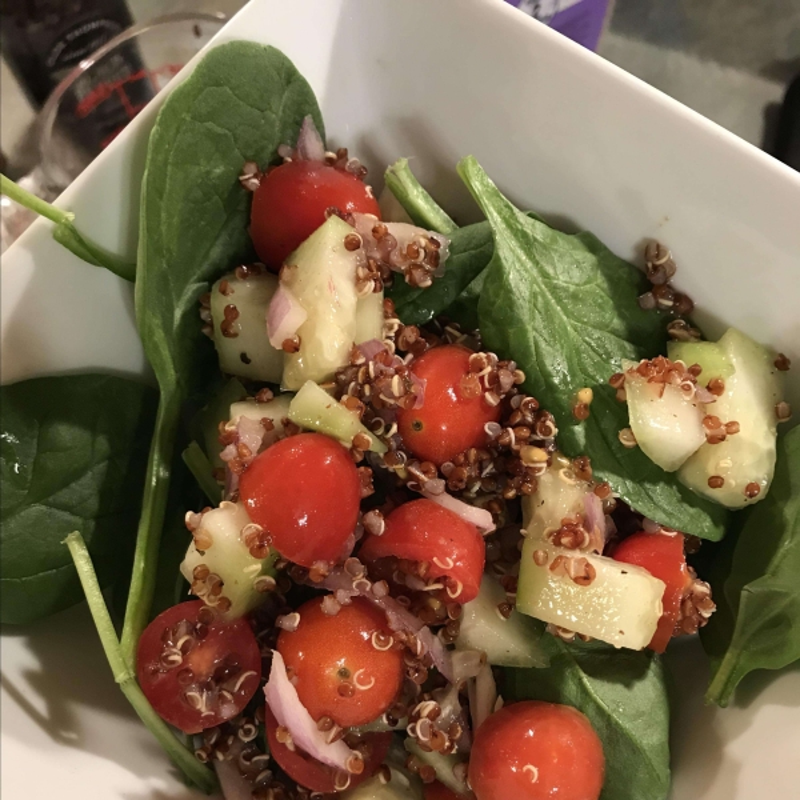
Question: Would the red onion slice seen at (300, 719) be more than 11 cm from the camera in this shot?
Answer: Yes

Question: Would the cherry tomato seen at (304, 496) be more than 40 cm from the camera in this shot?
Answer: No

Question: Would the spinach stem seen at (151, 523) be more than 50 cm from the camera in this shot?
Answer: No

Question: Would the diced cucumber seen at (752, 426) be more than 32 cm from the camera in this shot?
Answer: No

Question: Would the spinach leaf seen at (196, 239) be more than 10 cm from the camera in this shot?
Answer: Yes

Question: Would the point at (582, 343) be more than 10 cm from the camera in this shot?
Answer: Yes

